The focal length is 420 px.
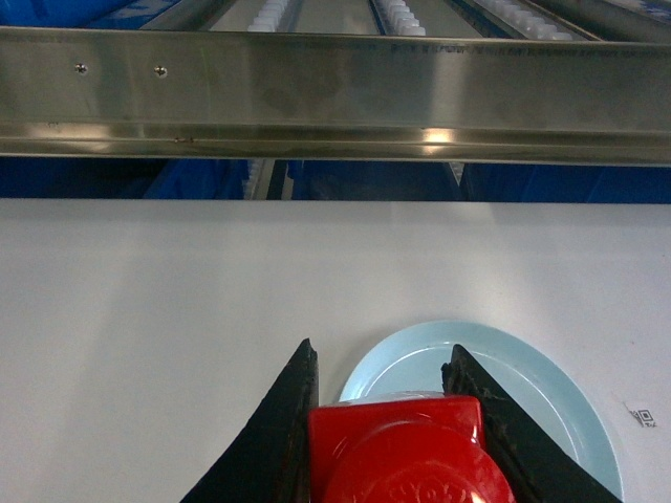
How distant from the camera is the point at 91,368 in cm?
32.2

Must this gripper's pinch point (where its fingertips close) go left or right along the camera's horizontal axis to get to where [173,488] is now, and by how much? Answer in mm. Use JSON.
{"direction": "left", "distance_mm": 119}

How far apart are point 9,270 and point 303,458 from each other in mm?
427

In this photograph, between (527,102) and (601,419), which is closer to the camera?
(601,419)

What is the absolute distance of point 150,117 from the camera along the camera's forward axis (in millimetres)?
335

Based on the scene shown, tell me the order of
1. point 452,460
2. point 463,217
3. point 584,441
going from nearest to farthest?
point 452,460 < point 584,441 < point 463,217

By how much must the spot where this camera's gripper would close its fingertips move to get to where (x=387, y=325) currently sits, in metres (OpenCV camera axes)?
(0.028, 0.032, 0.254)

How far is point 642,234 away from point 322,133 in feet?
1.17

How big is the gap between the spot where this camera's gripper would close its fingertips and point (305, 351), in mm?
21

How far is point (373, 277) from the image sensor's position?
0.39m

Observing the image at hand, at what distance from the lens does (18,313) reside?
0.35m

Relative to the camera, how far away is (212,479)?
6.1 cm

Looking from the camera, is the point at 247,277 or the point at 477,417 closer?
the point at 477,417

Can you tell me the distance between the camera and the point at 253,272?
0.39 meters

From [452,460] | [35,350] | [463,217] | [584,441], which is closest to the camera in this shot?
[452,460]

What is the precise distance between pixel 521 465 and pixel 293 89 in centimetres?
30.9

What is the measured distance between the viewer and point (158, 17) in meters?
0.34

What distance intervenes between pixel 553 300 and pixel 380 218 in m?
0.18

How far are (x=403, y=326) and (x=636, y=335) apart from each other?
0.20 m

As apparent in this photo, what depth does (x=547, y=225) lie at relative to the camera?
1.465 ft

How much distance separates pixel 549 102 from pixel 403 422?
343 mm

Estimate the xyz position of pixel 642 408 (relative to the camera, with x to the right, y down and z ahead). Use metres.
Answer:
(0.225, 0.111, 0.314)

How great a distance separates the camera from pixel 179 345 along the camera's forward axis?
0.34 metres

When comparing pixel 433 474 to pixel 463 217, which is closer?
pixel 433 474

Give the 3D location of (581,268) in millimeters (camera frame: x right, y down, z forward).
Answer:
(232, 8, 408)

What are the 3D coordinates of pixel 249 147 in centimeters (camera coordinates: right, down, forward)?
(-8.1, -9.7, 35.8)

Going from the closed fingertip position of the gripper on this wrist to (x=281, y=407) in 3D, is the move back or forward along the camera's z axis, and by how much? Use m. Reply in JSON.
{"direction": "back", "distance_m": 0.029}
